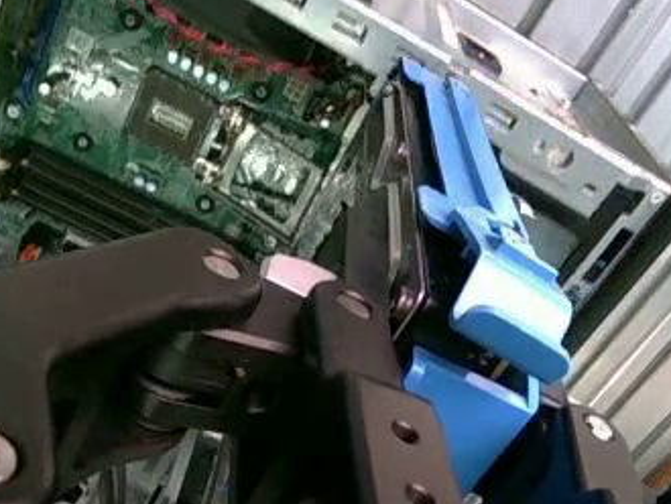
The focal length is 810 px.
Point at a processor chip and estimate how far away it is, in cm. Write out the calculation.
Position in the image: (171, 114)
Endpoints: (137, 98), (206, 133)
Apparent span = sqrt((206 - 137)^2 + (133 - 98)^2) = 77 px
True span: about 4.0 cm
Depth = focal length * true span / apparent span = 810 * 4.0 / 77 = 42.1 cm
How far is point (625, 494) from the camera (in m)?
0.113
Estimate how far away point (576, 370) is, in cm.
54.1
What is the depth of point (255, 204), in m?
0.462
